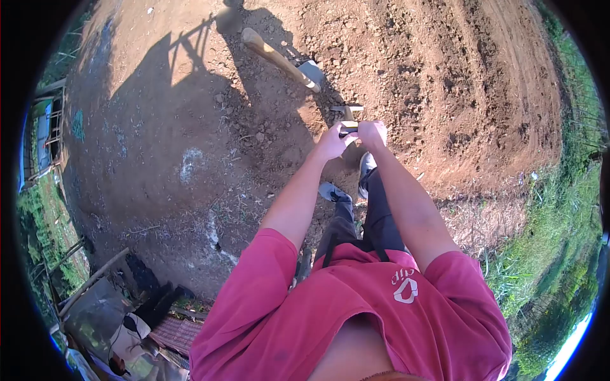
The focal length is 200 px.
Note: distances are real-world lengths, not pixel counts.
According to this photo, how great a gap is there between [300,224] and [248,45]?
351mm

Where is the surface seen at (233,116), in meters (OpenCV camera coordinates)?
(-0.561, -0.532, 1.172)

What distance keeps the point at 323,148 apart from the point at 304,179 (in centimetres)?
11.2

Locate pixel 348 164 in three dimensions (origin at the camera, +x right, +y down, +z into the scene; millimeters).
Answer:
(204, -193, 1209)

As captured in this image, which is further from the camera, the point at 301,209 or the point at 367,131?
the point at 367,131

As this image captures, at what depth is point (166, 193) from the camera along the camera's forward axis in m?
1.230

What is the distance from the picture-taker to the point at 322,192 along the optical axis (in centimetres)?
130.6

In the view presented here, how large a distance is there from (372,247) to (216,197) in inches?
48.93

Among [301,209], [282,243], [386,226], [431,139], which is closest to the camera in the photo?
[282,243]

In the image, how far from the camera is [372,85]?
1.006 m

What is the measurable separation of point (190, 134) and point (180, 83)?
15.46 inches

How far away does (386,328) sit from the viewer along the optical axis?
18.1cm

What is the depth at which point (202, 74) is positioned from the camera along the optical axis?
1017 mm

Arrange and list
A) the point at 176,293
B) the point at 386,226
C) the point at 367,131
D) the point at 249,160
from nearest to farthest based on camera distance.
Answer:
the point at 367,131 → the point at 386,226 → the point at 249,160 → the point at 176,293

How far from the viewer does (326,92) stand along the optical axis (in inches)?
40.87

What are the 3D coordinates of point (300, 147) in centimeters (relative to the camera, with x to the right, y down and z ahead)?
(-9.2, -28.7, 115.1)

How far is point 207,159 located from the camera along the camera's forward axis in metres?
1.238

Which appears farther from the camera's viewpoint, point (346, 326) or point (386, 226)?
point (386, 226)

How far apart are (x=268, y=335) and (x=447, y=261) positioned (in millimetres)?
258

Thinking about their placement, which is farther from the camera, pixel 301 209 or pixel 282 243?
pixel 301 209

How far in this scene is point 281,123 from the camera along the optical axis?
1.105 m

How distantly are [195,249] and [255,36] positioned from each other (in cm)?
170.2

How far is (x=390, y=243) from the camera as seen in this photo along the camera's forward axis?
53.3cm
